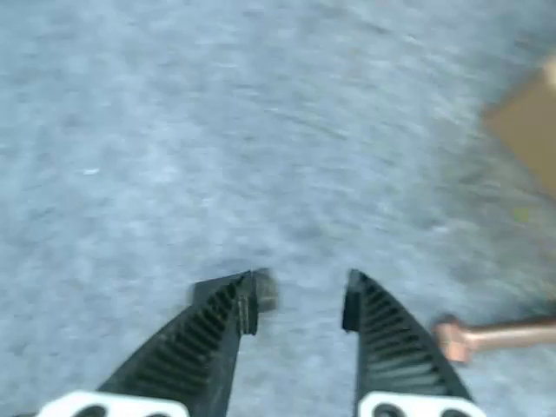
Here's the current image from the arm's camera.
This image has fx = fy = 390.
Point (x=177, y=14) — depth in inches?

7.0

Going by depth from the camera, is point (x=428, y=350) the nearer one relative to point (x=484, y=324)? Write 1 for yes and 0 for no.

1

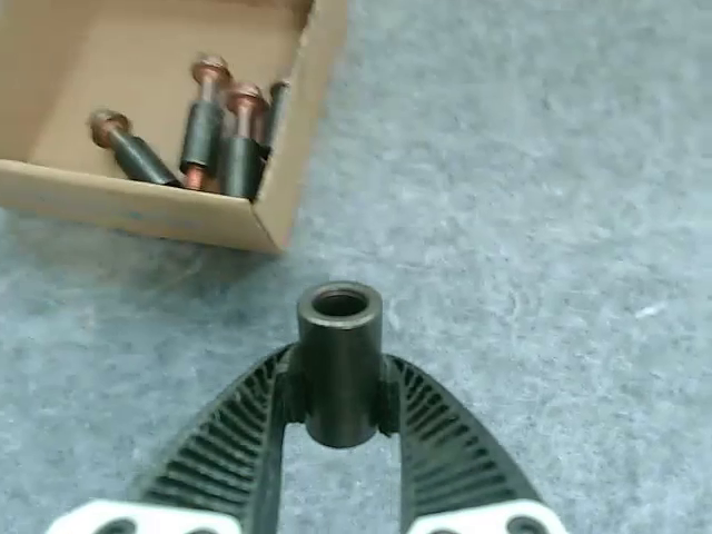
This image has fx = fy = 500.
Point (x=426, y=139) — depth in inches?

9.7

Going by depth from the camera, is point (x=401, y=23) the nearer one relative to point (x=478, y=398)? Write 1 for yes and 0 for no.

0

